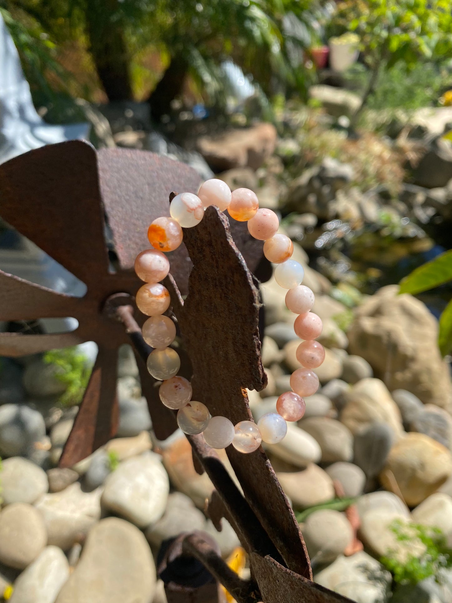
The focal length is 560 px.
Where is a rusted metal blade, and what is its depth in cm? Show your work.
Pixel: (95, 411)
Opposite edges: (71, 465), (115, 350)
Size in pixels = sqrt((115 - 71)**2 + (465 - 350)**2) = 123 px
Real size ~ 5.0 cm
Depth = focal length * real size / size in pixels = 560 * 5.0 / 123 = 22.8 cm
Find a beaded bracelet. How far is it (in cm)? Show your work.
Pixel: (166, 328)
Opposite edges: (202, 186), (251, 451)
Size in pixels = sqrt((251 - 202)**2 + (451 - 186)**2) = 269 px
Real size ~ 7.7 cm
Depth = focal length * real size / size in pixels = 560 * 7.7 / 269 = 16.0 cm
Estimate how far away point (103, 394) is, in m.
0.23
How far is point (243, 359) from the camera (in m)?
0.15
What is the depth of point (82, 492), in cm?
32.0
